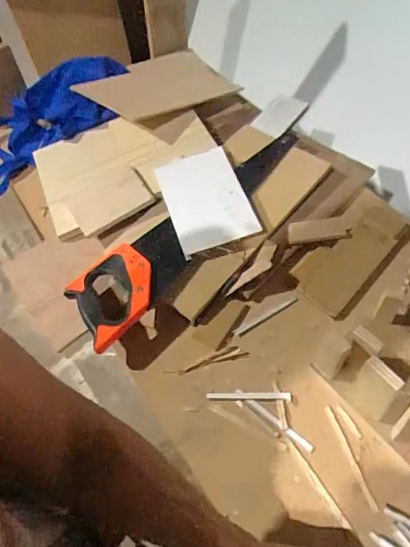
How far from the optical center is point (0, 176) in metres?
0.810

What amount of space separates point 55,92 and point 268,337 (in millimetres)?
570

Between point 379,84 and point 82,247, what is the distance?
74.1 centimetres

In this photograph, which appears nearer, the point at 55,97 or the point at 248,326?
the point at 248,326

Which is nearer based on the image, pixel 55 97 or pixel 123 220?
pixel 123 220

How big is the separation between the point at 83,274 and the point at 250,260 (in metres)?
0.244

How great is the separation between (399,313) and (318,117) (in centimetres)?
57.4

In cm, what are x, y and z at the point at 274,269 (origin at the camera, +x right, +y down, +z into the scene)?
(10.2, -0.6, 66.3)

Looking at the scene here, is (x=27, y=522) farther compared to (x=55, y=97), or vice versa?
(x=55, y=97)

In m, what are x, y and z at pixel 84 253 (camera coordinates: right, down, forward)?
(-0.184, -0.032, 0.692)

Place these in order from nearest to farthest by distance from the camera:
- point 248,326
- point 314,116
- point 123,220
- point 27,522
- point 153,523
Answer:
point 27,522 → point 153,523 → point 248,326 → point 123,220 → point 314,116

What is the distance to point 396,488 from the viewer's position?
0.518 metres

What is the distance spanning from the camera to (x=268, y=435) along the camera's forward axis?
0.558 meters

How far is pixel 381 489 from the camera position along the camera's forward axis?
1.704ft

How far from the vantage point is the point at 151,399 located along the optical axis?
1.983 ft

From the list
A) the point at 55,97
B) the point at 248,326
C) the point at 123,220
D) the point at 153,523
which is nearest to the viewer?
the point at 153,523

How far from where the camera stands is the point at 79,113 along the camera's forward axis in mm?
791

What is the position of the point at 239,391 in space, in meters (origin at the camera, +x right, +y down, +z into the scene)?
(0.045, 0.153, 0.589)

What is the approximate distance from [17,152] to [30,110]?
8.2cm

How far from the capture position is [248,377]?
0.600 meters

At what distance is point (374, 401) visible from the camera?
537mm

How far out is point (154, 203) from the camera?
700mm

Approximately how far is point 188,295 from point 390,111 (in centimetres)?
72.8
